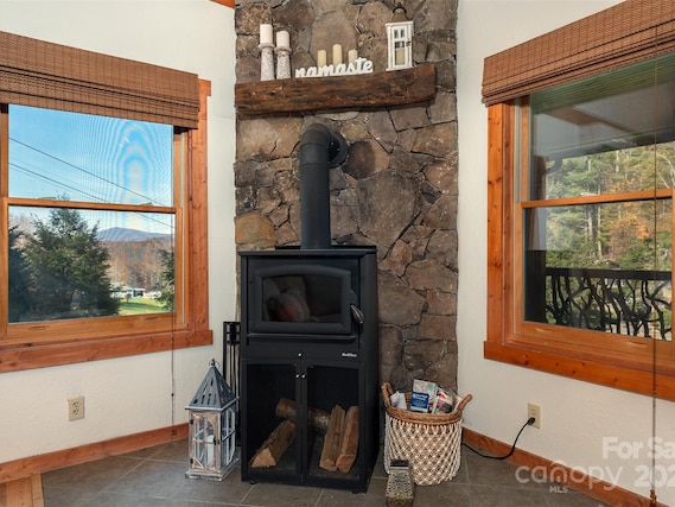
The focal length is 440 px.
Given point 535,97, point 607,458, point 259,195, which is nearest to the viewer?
point 607,458

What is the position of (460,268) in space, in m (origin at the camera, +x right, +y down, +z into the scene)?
(0.74, 0.09, 2.62)

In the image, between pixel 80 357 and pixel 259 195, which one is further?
pixel 259 195

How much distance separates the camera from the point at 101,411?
8.25 ft

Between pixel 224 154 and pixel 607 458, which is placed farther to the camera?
pixel 224 154

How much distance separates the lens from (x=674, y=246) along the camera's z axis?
1855 millimetres

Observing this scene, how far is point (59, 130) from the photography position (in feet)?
8.23

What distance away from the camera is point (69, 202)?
253cm

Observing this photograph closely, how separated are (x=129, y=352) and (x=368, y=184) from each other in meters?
1.73

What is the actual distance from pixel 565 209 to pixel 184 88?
7.60 feet

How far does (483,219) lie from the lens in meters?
2.51

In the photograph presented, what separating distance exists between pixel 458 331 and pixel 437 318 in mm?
151

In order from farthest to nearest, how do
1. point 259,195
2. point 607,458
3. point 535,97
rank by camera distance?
point 259,195, point 535,97, point 607,458

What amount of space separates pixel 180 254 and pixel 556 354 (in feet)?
7.44

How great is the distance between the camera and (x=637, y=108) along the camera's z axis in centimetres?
202

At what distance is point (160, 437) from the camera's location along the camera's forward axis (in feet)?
8.81

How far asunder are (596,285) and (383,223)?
3.89 feet

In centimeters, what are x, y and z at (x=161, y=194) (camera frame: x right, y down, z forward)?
(-111, -38, 281)

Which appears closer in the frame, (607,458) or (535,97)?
(607,458)

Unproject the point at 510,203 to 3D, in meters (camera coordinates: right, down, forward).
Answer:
(0.97, -0.28, 2.45)

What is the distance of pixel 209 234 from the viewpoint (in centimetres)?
288

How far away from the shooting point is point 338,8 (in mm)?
2816

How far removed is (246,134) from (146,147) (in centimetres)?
62
